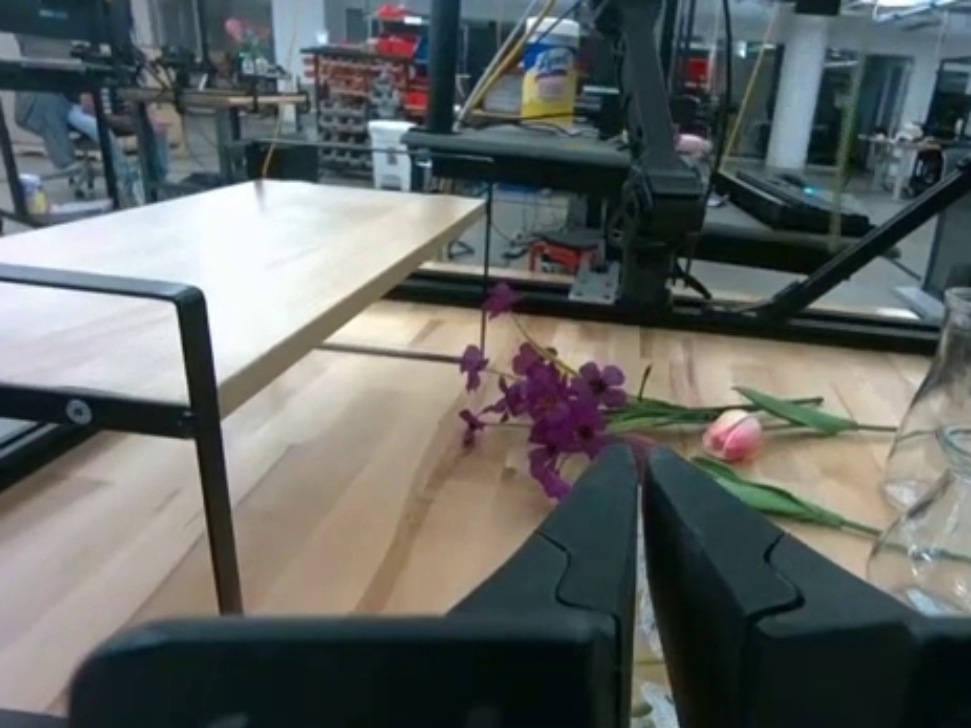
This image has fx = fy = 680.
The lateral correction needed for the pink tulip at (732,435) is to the right.
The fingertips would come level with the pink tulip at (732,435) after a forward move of 33.5cm.
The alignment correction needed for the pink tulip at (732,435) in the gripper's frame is 9.7cm right and 16.0cm down.
